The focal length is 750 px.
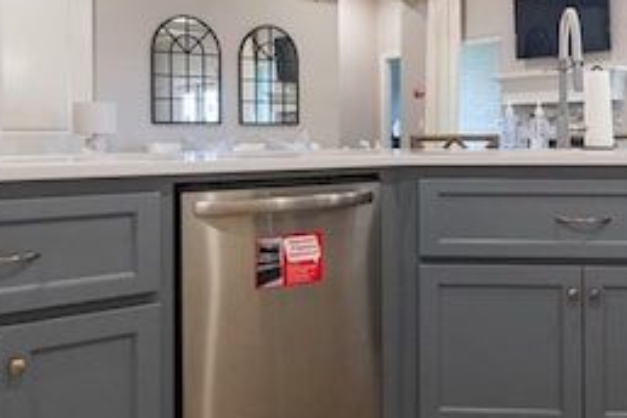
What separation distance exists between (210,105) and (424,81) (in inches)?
96.9

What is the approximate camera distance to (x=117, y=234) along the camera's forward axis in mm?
1638

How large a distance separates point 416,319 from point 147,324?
80cm

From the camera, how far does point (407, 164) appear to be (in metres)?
2.09

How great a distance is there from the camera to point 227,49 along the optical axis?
279 inches

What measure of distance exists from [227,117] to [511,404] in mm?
5364

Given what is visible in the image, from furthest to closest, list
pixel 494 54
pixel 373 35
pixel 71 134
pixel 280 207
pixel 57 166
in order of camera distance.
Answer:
pixel 373 35, pixel 494 54, pixel 71 134, pixel 280 207, pixel 57 166

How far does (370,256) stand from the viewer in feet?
6.83

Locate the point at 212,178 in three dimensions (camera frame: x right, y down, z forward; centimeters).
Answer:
(-23, -7, 179)

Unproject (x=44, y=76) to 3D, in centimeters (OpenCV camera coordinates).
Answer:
(-208, -105, 607)

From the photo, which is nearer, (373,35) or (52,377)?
(52,377)

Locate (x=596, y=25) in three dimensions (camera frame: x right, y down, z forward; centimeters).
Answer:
(249, -161, 628)

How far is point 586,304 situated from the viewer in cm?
203

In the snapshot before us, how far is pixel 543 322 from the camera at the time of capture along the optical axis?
2.06m

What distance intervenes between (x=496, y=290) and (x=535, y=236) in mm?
187

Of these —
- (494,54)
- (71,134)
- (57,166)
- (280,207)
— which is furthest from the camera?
(494,54)

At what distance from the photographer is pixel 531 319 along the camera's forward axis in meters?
2.07

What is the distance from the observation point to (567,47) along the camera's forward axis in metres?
2.40

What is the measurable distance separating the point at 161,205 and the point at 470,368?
1003mm

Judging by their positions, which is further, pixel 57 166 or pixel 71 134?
pixel 71 134

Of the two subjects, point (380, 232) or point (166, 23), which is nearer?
point (380, 232)

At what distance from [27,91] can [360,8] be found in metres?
4.84

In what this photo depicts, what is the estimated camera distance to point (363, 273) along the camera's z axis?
207cm
